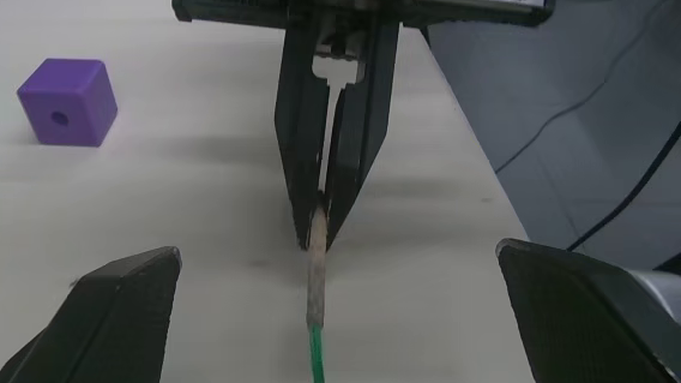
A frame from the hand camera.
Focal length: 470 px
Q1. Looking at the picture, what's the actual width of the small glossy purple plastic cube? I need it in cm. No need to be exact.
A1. 4

